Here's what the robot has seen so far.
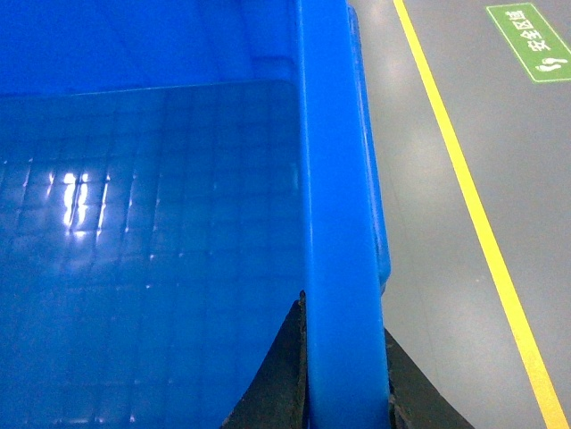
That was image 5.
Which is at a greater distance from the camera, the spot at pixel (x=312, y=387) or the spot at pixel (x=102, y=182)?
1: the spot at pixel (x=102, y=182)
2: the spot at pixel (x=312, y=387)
1

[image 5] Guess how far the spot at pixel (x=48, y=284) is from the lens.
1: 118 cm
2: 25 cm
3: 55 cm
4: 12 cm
2

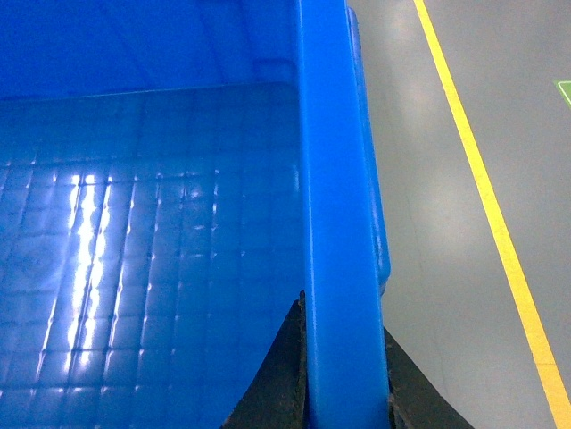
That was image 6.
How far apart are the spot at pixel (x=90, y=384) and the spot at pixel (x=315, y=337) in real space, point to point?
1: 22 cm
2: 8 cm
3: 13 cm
1

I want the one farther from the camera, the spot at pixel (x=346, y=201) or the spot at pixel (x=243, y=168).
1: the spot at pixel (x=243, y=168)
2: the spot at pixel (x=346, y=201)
1

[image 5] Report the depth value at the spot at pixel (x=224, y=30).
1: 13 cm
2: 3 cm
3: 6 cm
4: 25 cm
4

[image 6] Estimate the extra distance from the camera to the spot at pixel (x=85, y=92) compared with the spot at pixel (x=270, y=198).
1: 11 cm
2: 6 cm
2

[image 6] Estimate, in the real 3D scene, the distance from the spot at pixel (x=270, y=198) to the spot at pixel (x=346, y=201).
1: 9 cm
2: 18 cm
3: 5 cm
2

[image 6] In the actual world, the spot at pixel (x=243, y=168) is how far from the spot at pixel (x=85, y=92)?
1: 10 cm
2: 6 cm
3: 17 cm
3

